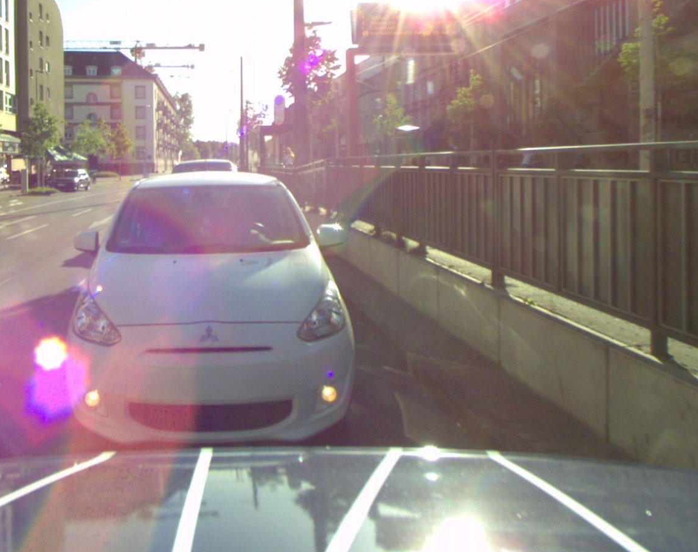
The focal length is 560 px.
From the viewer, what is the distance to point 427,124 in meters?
72.4

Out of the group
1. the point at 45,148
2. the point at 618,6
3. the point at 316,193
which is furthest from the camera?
the point at 618,6

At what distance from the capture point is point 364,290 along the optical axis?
696cm

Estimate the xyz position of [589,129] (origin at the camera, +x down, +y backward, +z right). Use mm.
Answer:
(-10332, -42219, 15660)

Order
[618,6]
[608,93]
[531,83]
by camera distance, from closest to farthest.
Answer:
[618,6]
[608,93]
[531,83]

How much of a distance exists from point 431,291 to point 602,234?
2005 mm

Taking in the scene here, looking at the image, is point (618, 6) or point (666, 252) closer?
point (666, 252)

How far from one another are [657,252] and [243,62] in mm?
42396

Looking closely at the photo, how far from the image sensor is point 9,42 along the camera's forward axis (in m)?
40.0

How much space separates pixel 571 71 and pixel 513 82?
28.5 ft

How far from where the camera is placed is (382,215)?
676 cm

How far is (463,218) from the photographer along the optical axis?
15.7 feet

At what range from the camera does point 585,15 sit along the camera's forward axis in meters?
45.1

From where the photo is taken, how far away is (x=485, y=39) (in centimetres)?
5596

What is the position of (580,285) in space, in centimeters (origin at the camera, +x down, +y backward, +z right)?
(1, -347, 117)

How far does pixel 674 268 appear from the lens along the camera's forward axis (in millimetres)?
2872

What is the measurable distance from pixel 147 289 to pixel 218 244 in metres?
1.50

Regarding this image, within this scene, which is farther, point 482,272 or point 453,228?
point 453,228

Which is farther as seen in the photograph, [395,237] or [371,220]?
[371,220]

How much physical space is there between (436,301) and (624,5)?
1740 inches

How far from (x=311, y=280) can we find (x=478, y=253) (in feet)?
4.78

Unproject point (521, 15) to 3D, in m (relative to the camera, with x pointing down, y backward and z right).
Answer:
(-22.57, -50.33, 14.44)

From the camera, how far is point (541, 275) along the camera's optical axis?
379 centimetres
